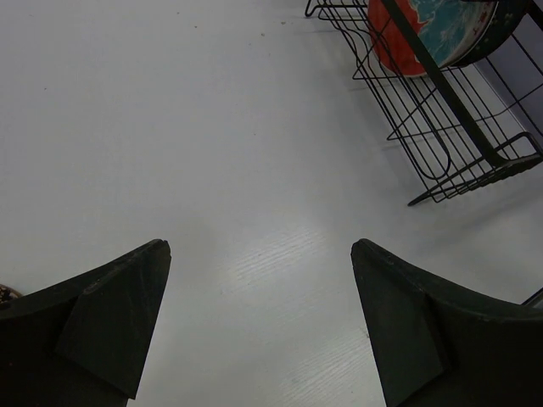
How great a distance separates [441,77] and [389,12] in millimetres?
115

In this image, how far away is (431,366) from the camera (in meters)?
0.078

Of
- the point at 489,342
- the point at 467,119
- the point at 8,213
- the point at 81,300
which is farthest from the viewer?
the point at 467,119

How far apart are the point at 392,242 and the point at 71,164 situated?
15.87 inches

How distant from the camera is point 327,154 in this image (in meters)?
0.474

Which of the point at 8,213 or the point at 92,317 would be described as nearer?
the point at 92,317

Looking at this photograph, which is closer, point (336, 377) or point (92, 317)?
point (92, 317)

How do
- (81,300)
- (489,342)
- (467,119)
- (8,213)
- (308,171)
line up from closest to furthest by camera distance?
(489,342) < (81,300) < (8,213) < (467,119) < (308,171)

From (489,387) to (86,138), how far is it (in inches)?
16.66

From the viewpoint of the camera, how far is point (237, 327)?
0.342 metres

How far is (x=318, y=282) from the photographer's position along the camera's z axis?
15.44 inches

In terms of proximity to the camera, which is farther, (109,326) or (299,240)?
(299,240)

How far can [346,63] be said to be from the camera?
22.30 inches

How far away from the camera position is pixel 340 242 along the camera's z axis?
1.382ft

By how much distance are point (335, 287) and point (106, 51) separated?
0.423 m

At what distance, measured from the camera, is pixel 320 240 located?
0.415 metres

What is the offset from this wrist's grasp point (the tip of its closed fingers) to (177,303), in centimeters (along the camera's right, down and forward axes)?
(-9.2, 8.0, 18.8)

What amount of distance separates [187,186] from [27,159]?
0.550 ft

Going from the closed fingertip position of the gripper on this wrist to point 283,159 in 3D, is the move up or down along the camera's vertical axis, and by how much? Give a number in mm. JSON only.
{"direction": "up", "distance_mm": 82}

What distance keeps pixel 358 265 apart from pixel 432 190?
38.8 cm

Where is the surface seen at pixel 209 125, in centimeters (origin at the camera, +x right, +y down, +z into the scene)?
(-8.5, -10.9, 43.5)

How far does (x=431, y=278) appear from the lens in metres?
0.096

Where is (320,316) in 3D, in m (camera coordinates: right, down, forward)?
(0.053, 0.123, 0.377)

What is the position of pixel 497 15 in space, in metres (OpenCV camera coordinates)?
(0.319, -0.274, 0.468)

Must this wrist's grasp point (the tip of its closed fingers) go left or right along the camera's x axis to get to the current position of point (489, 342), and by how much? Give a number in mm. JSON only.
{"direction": "right", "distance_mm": 43}

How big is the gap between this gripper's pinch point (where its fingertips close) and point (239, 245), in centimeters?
23.6

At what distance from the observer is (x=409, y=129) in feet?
1.792
